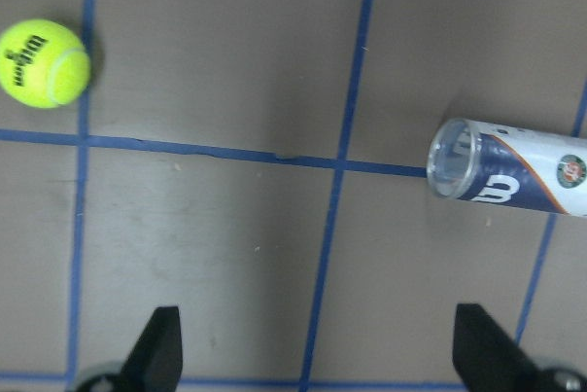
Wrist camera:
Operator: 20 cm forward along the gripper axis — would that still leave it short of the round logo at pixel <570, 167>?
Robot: yes
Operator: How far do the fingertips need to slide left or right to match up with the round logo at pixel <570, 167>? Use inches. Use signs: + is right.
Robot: 9.2
